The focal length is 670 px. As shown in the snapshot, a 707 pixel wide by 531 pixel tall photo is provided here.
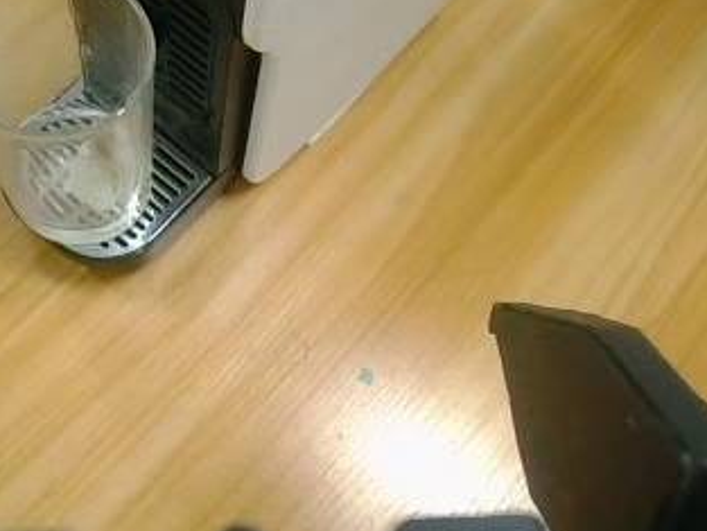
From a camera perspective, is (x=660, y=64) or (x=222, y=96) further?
(x=660, y=64)

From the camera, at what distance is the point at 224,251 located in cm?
33.8

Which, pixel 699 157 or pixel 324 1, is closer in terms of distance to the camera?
pixel 324 1

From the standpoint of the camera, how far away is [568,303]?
0.38 metres

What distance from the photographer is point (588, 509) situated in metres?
0.09

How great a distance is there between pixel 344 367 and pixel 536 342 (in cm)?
22.2

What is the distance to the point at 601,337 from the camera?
3.86 inches

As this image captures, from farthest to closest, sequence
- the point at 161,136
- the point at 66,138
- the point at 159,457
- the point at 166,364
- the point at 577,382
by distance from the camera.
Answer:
the point at 161,136
the point at 166,364
the point at 159,457
the point at 66,138
the point at 577,382

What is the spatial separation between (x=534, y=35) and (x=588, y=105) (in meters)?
0.05

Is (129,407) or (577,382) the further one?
(129,407)

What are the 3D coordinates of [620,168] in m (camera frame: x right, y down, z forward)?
(0.144, -0.050, 0.424)

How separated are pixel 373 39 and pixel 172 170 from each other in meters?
0.12

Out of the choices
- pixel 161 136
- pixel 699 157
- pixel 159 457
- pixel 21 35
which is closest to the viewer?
pixel 21 35

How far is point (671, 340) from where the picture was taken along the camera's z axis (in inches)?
15.09

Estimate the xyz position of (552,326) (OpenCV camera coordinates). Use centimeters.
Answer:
(2.9, 1.0, 10.8)

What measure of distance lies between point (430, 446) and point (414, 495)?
26 mm

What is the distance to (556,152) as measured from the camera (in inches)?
16.47

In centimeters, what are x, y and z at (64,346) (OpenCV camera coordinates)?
(-13.4, 3.5, 29.5)

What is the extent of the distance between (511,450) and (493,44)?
240 millimetres

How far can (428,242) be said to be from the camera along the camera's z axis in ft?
1.22

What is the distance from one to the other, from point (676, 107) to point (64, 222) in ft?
1.18

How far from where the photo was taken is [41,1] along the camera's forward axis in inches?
10.16

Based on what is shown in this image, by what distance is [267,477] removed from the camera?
294 millimetres
